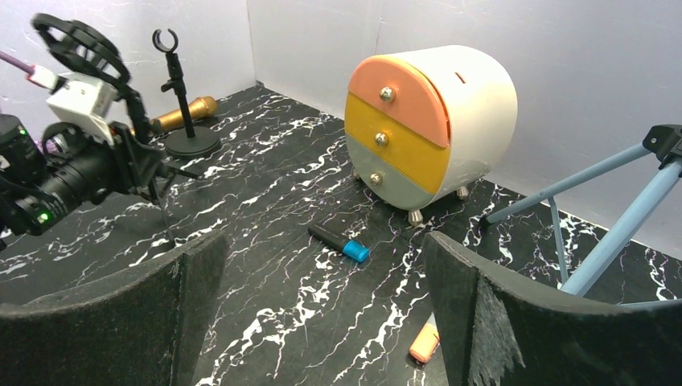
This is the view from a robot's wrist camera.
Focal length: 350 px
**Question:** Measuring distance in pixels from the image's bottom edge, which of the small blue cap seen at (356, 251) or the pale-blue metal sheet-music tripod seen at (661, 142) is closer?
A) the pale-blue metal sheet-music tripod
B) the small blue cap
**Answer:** B

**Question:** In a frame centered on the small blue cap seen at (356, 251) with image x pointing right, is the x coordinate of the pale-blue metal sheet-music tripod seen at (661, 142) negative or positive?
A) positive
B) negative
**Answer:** A

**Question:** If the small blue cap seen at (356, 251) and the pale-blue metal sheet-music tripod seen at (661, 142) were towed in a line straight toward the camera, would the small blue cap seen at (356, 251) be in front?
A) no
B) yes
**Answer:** A

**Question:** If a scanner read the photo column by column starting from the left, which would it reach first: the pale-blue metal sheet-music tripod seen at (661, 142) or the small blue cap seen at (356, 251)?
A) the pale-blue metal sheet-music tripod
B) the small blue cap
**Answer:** B

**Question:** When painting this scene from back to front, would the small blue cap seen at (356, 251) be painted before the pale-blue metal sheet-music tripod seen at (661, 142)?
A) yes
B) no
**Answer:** A

